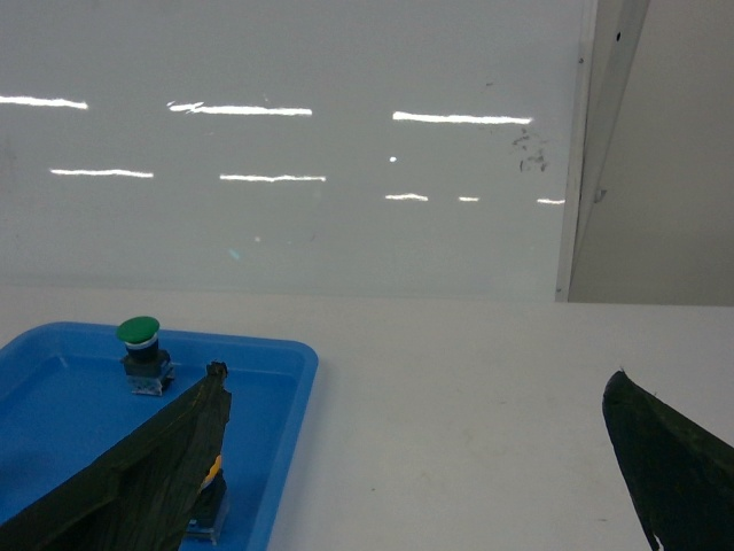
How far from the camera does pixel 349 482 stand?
0.391 metres

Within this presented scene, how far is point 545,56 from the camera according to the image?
60.0 centimetres

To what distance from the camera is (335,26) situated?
0.582m

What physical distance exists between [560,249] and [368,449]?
1.338 ft

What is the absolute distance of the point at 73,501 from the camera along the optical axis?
0.065m

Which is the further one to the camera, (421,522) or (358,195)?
(358,195)

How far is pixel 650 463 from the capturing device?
0.086 metres

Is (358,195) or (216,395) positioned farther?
(358,195)

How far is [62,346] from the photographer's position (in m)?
0.504

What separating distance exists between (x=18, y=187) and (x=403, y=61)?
546 mm

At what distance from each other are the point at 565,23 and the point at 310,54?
1.077ft

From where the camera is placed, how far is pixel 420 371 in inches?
20.27

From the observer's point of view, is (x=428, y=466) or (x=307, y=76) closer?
(x=428, y=466)

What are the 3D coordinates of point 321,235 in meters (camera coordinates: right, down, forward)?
(-0.074, -0.075, 0.646)

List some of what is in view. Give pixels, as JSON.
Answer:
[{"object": "yellow-capped push button", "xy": [212, 489]}, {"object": "shallow blue plastic tray", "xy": [294, 396]}]

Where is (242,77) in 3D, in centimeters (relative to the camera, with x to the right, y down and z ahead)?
(-17.1, -27.5, 59.6)

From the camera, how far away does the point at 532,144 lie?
0.624 m

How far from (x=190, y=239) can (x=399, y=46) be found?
381 millimetres
